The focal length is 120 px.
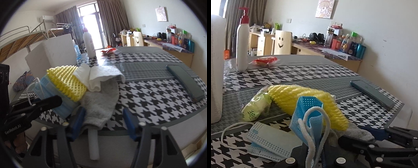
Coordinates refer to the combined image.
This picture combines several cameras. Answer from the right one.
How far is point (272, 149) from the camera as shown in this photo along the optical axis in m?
0.123

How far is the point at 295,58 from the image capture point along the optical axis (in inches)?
22.10

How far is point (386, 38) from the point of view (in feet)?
3.188

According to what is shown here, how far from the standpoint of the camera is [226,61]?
15.22 inches

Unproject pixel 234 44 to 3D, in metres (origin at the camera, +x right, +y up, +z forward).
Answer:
(-2.003, 1.109, 2.526)

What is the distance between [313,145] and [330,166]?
0.019m

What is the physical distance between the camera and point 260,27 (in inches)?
96.70

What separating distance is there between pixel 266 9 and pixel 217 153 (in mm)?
3798

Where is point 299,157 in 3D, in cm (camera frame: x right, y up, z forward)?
(-1.2, -5.3, 7.7)

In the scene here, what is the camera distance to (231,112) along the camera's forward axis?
6.72 inches

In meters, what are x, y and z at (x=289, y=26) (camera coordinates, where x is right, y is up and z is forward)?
(-0.460, 1.112, 2.099)

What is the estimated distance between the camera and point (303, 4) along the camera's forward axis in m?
1.739

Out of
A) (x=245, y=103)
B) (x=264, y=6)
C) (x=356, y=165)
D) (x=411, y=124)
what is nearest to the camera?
(x=356, y=165)

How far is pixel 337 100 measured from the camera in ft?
0.927

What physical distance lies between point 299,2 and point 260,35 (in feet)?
2.916

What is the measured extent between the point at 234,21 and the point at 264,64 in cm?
346.4

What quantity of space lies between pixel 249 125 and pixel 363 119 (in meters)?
0.219

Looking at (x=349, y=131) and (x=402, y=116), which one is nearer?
(x=349, y=131)

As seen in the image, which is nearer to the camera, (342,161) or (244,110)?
(342,161)

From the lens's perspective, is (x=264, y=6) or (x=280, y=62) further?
(x=264, y=6)

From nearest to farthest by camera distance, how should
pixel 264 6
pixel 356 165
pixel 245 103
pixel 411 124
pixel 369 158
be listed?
pixel 356 165 → pixel 369 158 → pixel 245 103 → pixel 411 124 → pixel 264 6

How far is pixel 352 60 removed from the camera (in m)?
0.989

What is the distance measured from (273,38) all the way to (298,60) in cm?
103.8
